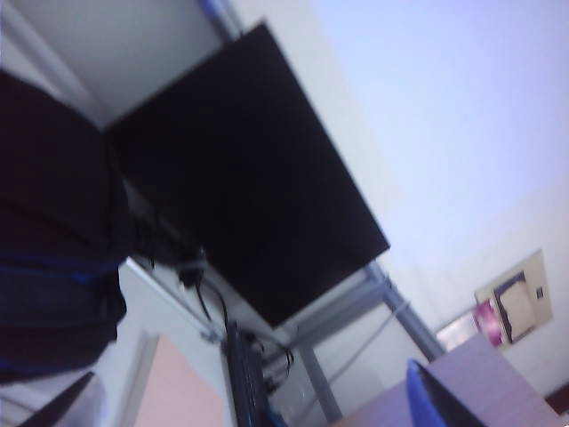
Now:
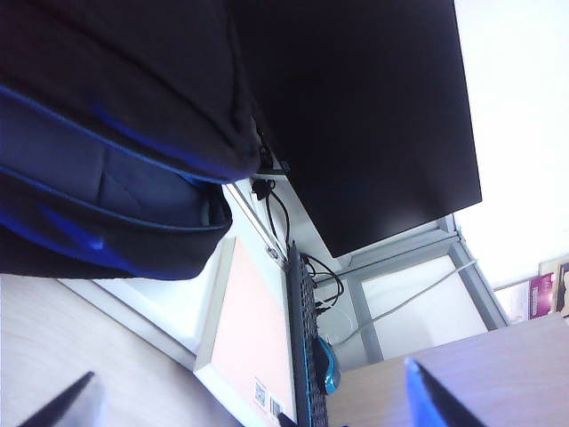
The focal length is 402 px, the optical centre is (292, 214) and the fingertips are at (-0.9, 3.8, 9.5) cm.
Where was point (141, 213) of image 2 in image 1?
[24, 316]
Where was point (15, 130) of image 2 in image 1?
out of view
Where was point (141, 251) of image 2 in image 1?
[24, 349]
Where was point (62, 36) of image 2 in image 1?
out of view
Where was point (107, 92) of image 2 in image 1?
out of view
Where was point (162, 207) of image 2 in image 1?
[51, 309]
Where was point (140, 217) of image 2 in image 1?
[22, 320]
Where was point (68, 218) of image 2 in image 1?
out of view
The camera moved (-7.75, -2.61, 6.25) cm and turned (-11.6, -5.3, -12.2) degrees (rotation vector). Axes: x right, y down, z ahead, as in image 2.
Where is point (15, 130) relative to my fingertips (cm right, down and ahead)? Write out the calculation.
Match in image 1: out of view, so can't triangulate
Depth ≈ 19.4 cm
Right of the camera ≈ -13.2 cm
Down from the camera ≈ -4.0 cm
Offset = (right, down, depth) - fingertips = (-13.2, -4.0, 19.4) - (-0.9, 3.8, 9.5) = (-12.3, -7.8, 9.9) cm
Between the fingers? no
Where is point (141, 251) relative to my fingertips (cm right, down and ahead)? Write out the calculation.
Match in image 1: (24, 349)
Lens distortion: small
Corrected for the turn = (24, 349) rotated by (11.6, 5.3, 12.2) degrees = (70, 209)
Parallax in x = 70 - 141 = -71 px
Pixels from centre = 70 - 292 = -222 px
Depth = (focal length · move right - pixels from centre · move ahead) / parallax = (402 · (-7.75) - (-222) · 6.25) / (-71) = (-3115.5 - (-1387.5)) / (-71) = -1728 / (-71) = 24.3 cm
Right of the camera = (x - centre x) · depth / focal length = (141 - 292) · 24.3 / 402 = -9.1 cm
Down from the camera = (y - centre y) · depth / focal length = (251 - 214) · 24.3 / 402 = 2.2 cm
Offset = (right, down, depth) - fingertips = (-9.1, 2.2, 24.3) - (-0.9, 3.8, 9.5) = (-8.2, -1.6, 14.8) cm
Between the fingers? no
